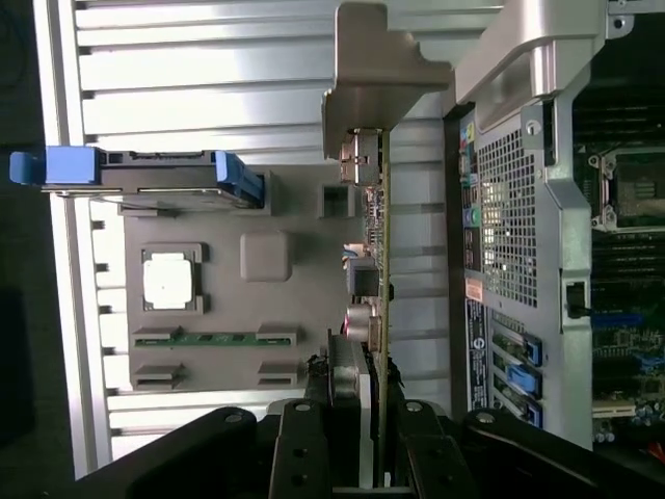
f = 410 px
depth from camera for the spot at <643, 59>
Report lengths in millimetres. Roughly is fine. 299 millimeters
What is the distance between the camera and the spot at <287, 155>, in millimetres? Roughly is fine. 379 millimeters
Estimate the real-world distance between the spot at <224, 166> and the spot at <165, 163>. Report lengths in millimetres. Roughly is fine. 37 millimeters
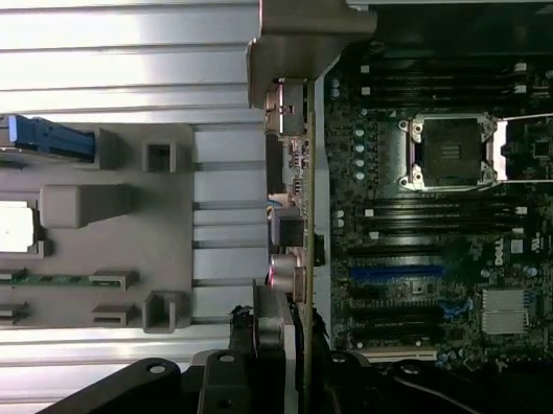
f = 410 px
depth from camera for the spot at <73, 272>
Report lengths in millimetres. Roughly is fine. 408 millimeters
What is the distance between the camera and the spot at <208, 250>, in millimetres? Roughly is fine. 422 millimeters
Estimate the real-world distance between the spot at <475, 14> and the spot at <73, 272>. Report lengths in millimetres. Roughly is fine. 412 millimeters
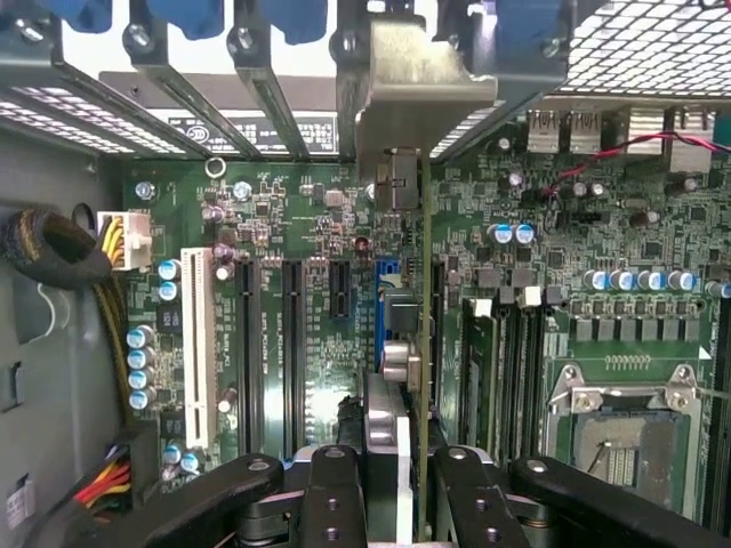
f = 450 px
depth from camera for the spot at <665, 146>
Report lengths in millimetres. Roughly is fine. 176 millimeters
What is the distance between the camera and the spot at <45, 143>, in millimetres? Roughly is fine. 151 millimeters
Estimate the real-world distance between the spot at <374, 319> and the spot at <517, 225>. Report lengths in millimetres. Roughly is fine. 76 millimeters
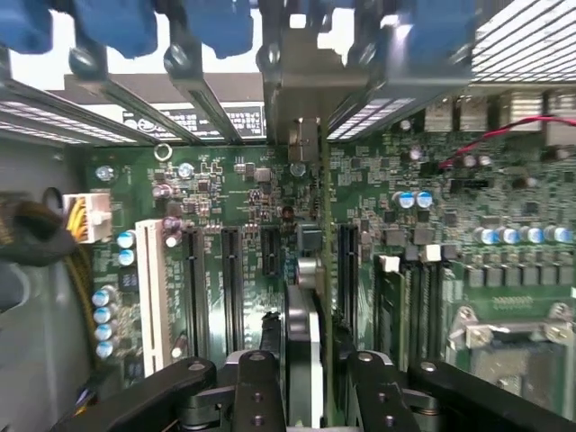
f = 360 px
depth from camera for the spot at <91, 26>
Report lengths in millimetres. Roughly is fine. 64 millimeters
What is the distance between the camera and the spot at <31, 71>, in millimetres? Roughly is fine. 77 millimeters
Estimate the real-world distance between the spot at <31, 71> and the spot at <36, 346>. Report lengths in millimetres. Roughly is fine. 128 millimeters
